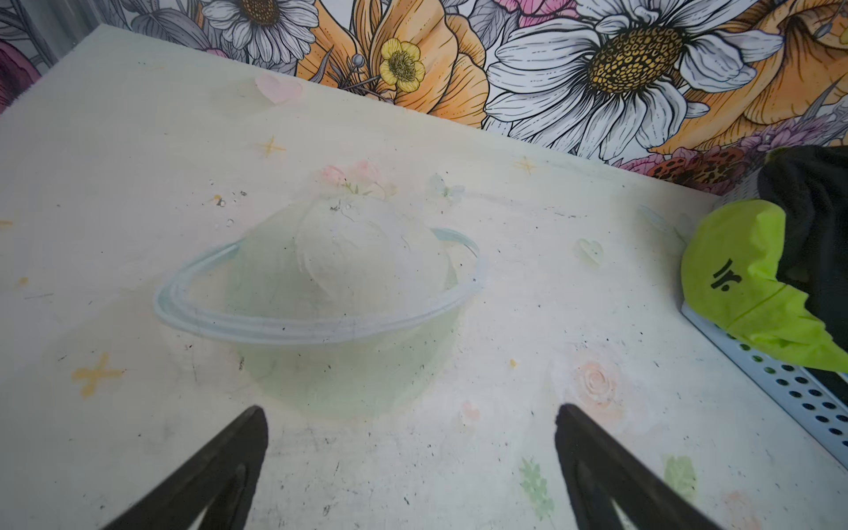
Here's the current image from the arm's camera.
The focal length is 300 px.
The lateral correction needed for the small black logo is to the right.
In camera coordinates, the small black logo has a depth of 12.4 inches.
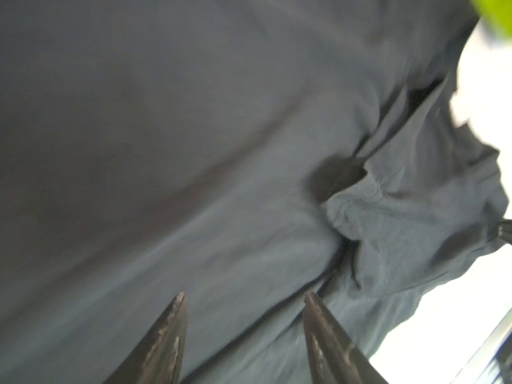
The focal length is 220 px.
The lateral correction needed for the cloth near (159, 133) is to the left.
In camera coordinates, the cloth has a depth of 5.9 inches.
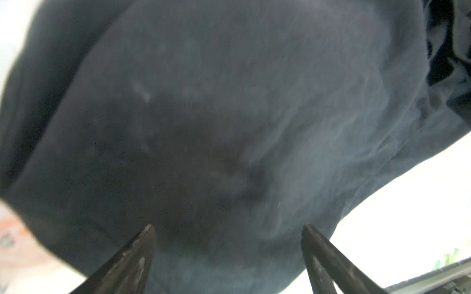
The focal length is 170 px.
In camera coordinates, the black cloth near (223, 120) has a depth of 4.6 inches.
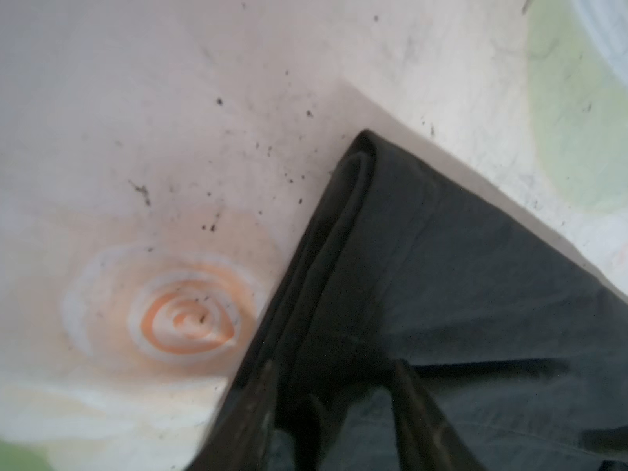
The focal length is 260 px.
In camera coordinates, the cloth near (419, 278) has a depth of 3.9 inches.
